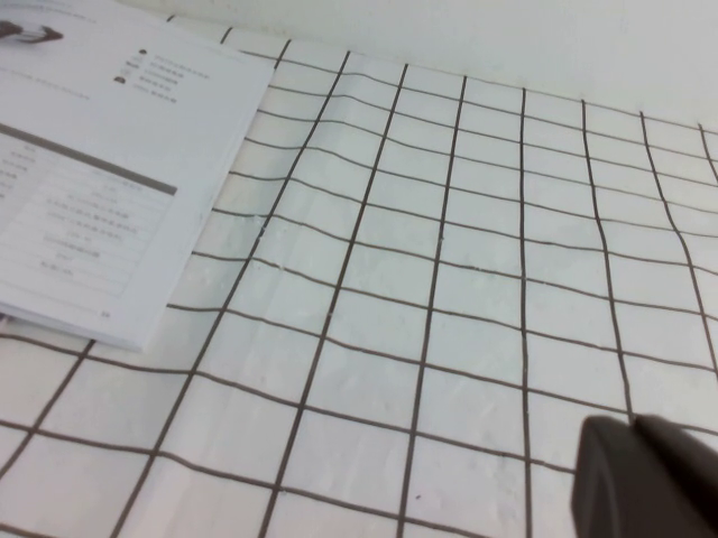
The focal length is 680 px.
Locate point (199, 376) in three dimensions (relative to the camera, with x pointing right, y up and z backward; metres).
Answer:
(-0.068, -0.040, -0.294)

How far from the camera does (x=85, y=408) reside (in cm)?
27.3

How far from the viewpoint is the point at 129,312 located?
310mm

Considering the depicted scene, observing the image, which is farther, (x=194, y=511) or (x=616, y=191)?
(x=616, y=191)

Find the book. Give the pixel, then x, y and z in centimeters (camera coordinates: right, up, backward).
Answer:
(101,169), at (-13.6, 6.1, -36.5)

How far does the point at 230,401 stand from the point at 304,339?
0.05 meters

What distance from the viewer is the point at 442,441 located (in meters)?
0.29

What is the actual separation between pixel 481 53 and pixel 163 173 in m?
0.29

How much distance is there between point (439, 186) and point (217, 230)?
0.15 metres

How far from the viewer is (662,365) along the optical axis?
34.5 cm

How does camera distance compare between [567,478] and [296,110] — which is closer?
[567,478]

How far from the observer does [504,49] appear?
21.10 inches

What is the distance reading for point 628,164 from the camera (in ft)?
1.60

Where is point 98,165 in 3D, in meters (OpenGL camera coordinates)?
(-0.138, 0.063, -0.367)

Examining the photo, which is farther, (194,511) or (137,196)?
(137,196)

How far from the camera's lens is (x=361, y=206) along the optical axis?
1.326ft

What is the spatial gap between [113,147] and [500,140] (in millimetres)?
263

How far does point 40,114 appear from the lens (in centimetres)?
37.8
